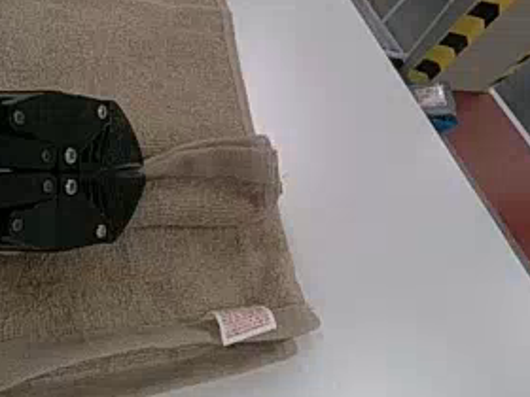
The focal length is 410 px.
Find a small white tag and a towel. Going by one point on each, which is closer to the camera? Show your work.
Small white tag: at (245, 322), depth ≈ 20.5 cm
Towel: at (48, 322), depth ≈ 17.6 cm
Depths: 17.6 < 20.5
Closer to the camera: towel
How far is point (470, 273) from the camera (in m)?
0.319
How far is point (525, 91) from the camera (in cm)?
321.0
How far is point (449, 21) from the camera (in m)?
2.062
